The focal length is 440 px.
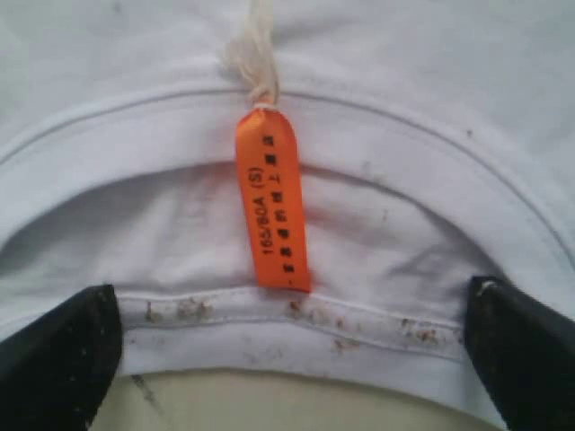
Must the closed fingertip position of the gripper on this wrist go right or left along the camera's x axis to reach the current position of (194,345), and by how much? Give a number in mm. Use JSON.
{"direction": "left", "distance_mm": 28}

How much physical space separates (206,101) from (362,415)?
0.101 m

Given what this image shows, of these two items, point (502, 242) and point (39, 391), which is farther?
point (502, 242)

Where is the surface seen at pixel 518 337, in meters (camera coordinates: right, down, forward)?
(0.050, 0.030, 0.095)

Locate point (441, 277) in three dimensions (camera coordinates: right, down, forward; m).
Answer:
(0.043, 0.022, 0.122)

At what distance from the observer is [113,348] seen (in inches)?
4.57

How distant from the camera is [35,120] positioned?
0.372 ft

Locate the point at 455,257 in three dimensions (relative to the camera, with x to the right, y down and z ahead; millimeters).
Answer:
(46, 17, 120)

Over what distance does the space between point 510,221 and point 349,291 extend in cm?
4.6

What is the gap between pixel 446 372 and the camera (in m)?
0.128

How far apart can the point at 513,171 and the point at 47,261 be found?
0.127 meters

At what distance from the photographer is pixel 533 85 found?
0.112 m

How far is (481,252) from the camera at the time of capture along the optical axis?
0.119 meters

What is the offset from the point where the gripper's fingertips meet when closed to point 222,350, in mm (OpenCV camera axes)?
(-20, 12, 7)

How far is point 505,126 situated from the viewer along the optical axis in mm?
114

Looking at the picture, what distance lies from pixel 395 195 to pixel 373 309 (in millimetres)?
33

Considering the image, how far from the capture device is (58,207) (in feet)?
0.386

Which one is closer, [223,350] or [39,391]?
[39,391]

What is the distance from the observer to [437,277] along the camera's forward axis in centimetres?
12.2

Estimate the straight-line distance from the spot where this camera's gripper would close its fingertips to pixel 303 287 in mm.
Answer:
7

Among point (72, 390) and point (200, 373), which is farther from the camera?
point (200, 373)

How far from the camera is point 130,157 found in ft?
0.366

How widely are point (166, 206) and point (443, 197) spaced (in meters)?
0.073

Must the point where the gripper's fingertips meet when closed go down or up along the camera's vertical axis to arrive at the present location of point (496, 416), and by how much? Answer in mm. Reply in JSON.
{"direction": "down", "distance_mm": 32}

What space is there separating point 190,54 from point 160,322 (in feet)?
0.240
